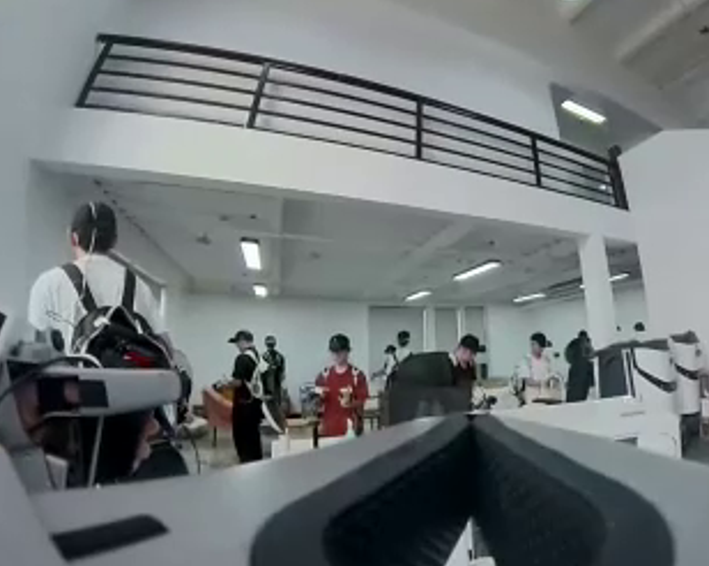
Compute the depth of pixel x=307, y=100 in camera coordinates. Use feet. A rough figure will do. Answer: approximately 10 ft
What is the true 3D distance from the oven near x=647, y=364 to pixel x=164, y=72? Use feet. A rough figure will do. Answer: approximately 17 ft
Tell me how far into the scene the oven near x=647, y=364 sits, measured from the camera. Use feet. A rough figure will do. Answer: approximately 8 ft
